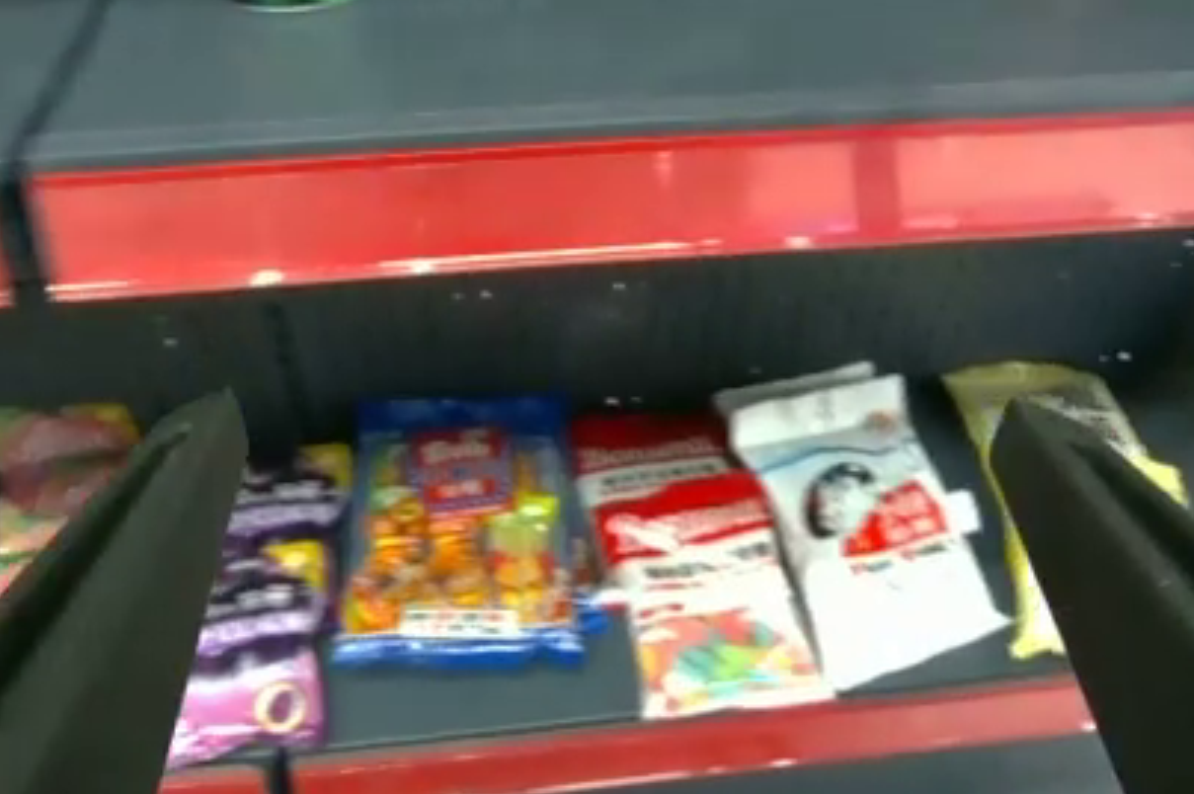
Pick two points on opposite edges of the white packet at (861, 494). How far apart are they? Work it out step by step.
Real span ~ 20.4 cm
Endpoints: (820, 392), (926, 656)
Span in pixels = sqrt((926 - 820)**2 + (656 - 392)**2) = 284 px
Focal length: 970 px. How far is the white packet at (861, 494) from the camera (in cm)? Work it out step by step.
Distance = focal length * real span / span in pixels = 970 * 20.4 / 284 = 69.7 cm
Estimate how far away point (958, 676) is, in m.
0.639
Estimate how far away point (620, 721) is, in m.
0.614
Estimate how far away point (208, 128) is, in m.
0.317
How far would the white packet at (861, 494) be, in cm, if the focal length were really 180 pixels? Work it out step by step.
Distance = focal length * real span / span in pixels = 180 * 20.4 / 284 = 12.9 cm
